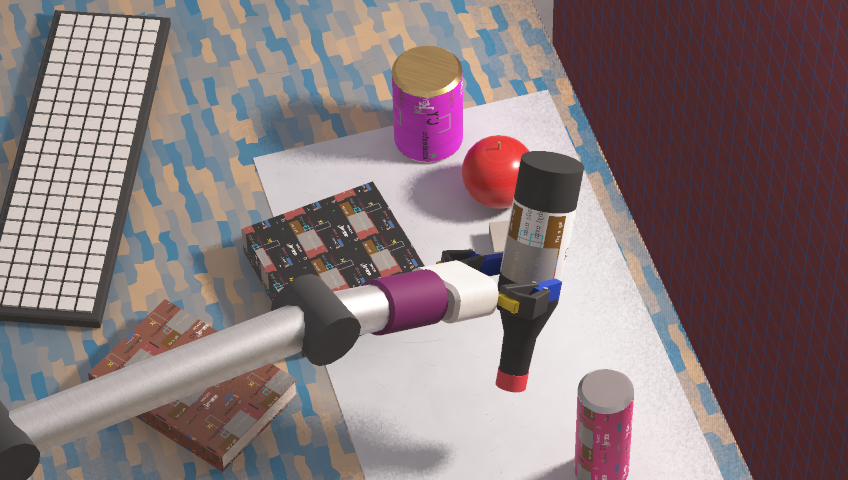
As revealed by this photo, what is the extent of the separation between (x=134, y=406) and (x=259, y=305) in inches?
20.23

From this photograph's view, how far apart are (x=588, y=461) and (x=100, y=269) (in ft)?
1.843

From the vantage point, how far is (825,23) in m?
2.954

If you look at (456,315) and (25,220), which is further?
(25,220)

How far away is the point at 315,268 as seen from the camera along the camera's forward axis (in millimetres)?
2869

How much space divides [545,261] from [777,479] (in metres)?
0.981

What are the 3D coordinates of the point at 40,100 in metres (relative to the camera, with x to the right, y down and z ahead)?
(-0.415, -0.151, 3.058)

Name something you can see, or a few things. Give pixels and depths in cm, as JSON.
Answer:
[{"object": "bottle", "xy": [535, 250], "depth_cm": 264.4}]

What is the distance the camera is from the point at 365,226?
290.4cm

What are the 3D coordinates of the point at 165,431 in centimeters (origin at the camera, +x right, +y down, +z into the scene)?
(-25.4, 18.8, 277.7)

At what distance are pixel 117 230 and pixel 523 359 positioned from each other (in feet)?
1.619

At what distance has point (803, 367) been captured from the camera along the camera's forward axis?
10.869 feet

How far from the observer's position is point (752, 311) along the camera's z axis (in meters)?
3.464

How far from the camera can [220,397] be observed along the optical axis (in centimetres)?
278.2

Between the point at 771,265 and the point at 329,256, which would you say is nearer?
the point at 329,256

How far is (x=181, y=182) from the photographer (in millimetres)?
2998

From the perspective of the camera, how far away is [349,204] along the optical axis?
9.591 ft

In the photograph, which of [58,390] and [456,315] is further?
[58,390]
